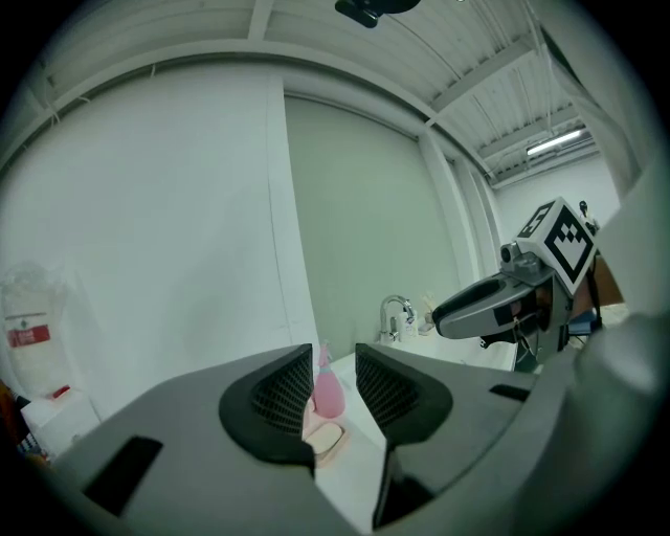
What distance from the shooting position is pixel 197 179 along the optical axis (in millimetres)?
432

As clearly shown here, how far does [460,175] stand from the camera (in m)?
1.949

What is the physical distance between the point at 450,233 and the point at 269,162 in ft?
5.721

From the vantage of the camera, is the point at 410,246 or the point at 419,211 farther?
the point at 419,211

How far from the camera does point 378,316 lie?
877mm

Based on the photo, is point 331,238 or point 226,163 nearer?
point 226,163

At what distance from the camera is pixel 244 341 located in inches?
17.80

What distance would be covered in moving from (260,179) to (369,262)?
684mm

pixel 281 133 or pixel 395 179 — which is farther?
pixel 395 179

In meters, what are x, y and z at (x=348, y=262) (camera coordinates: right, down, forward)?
(0.070, -0.036, 0.838)

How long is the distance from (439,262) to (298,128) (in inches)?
59.85

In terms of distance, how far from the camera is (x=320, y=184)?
834 millimetres

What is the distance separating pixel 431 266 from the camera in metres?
1.199

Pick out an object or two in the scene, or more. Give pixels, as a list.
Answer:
- soap (327, 439)

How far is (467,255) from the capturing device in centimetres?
134.4

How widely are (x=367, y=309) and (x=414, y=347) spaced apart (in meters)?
0.308

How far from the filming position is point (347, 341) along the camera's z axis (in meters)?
0.767

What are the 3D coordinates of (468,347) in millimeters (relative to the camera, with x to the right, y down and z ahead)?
(589, 345, 535)
